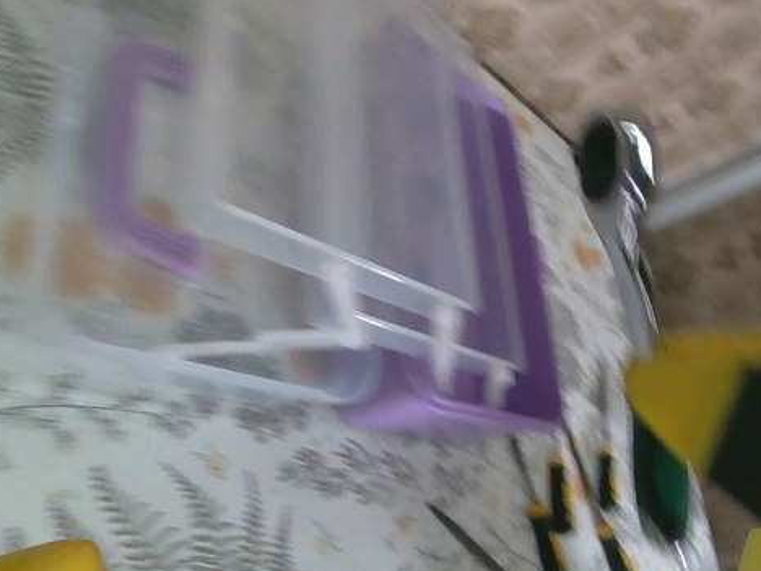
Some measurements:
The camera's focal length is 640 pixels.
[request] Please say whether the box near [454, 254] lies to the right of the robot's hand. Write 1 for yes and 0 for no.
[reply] 1
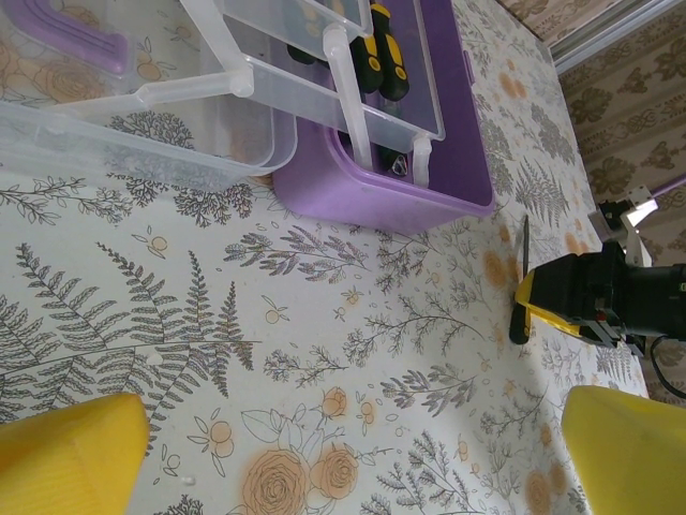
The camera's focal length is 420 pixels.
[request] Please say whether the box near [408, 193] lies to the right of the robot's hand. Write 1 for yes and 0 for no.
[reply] 1
